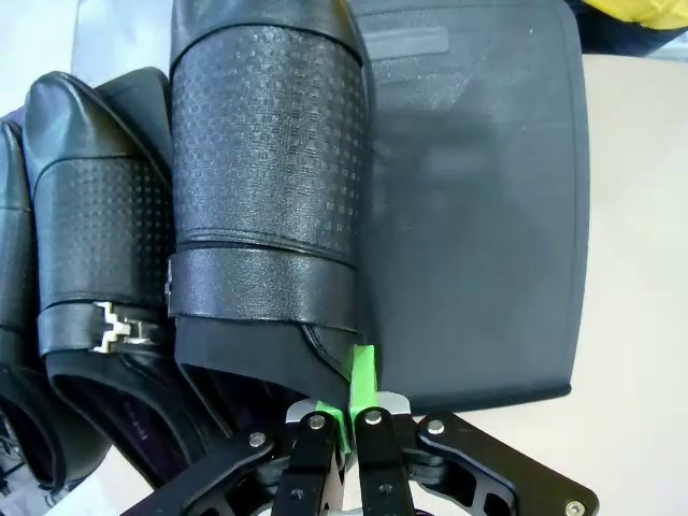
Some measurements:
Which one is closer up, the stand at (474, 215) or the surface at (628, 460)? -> the stand at (474, 215)
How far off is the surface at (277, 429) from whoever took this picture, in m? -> roughly 0.115 metres
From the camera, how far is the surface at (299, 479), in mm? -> roughly 90 millimetres
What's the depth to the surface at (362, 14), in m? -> roughly 0.167 metres
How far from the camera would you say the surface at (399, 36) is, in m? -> roughly 0.170 metres
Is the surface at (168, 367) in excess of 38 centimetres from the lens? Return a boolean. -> false
